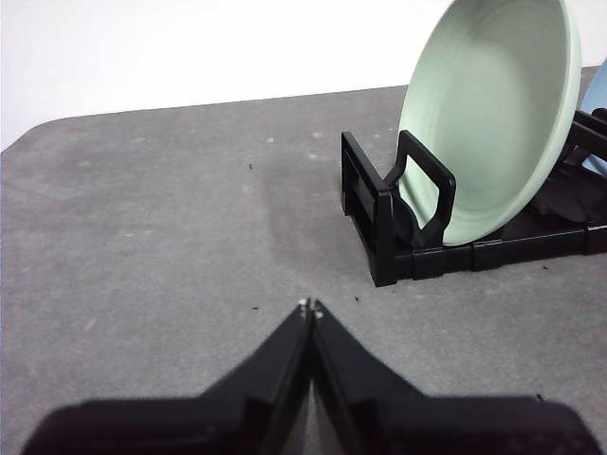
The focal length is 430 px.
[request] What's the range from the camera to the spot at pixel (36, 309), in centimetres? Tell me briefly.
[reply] Looks like 31.9 cm.
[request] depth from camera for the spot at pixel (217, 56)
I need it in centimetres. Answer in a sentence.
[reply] I'd say 69.9 cm.
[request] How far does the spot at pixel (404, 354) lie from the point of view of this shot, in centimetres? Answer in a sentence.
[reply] The camera is 26.6 cm from the spot at pixel (404, 354).
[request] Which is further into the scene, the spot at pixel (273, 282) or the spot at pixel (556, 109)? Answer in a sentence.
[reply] The spot at pixel (273, 282), it's more distant.
